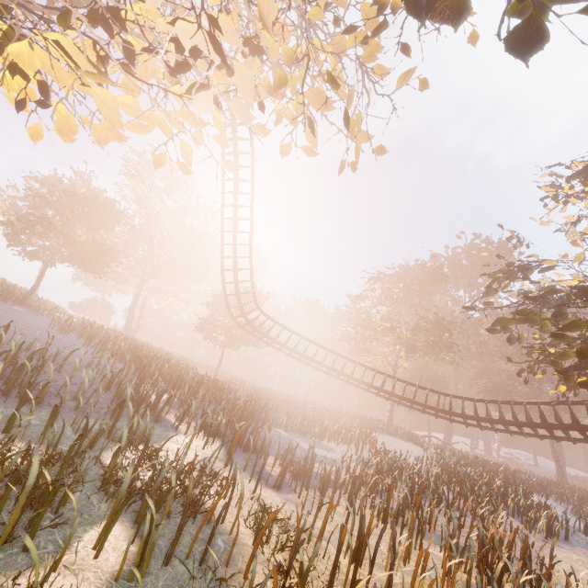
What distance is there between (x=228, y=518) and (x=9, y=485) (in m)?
3.91

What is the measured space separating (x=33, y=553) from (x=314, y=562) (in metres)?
4.91

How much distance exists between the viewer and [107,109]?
432 centimetres

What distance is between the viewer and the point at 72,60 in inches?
133

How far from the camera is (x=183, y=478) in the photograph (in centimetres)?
646

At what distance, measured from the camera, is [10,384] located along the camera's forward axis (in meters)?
7.21

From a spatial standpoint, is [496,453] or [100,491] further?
[496,453]

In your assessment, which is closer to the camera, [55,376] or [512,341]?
[55,376]

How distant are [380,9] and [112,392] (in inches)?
495

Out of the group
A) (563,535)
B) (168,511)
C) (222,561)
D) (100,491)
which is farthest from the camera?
(563,535)

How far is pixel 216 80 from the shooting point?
5867 mm

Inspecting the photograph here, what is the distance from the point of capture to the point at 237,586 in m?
4.46

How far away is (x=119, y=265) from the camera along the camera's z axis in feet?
142

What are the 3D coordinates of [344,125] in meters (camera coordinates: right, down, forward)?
(0.51, -1.69, 2.94)

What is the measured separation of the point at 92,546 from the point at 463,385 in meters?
87.9

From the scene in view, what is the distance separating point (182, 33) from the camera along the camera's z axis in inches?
143

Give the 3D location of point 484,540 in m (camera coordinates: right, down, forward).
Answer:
(4.63, 5.99, 7.14)

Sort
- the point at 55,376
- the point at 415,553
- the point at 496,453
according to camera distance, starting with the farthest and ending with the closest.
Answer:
the point at 496,453 > the point at 55,376 > the point at 415,553

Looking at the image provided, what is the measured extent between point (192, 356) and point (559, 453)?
67893 millimetres

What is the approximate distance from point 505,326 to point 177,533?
49.4 ft

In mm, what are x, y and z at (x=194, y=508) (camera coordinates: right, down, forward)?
(-2026, 4361, 5977)

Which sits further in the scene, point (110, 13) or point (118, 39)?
point (118, 39)

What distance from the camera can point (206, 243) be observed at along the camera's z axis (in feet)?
136
